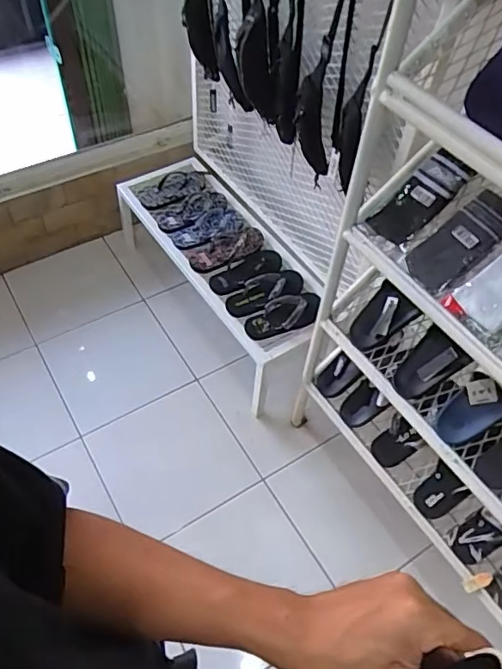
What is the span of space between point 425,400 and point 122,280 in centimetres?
127.4

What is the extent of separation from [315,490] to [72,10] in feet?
7.023

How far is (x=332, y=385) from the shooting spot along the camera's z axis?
1426 millimetres

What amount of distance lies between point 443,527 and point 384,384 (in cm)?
37.9

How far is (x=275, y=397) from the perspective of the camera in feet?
5.455

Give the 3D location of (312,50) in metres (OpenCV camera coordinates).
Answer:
(0.151, -0.700, 1.309)

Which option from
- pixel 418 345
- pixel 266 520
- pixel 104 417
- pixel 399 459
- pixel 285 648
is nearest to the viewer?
pixel 285 648

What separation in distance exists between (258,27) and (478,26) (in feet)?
2.400

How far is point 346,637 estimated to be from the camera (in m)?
0.331

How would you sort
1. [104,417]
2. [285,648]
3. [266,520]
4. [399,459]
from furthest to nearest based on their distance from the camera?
1. [104,417]
2. [266,520]
3. [399,459]
4. [285,648]

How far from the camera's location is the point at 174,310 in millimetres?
1959

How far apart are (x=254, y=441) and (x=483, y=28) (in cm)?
121.2

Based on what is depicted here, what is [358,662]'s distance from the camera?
325 millimetres

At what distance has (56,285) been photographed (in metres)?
1.944

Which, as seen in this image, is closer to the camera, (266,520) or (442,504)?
(442,504)

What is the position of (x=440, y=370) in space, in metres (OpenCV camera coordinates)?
(0.387, 0.073, 1.086)

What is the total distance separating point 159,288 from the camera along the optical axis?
2.000 m

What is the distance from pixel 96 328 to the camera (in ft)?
6.042

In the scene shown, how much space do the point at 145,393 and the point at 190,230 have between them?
1.809 ft

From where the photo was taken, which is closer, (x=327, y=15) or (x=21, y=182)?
(x=327, y=15)

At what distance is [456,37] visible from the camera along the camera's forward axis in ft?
2.592

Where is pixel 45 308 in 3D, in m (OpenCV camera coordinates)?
(-0.737, -0.094, 1.911)

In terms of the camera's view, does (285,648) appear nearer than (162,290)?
Yes
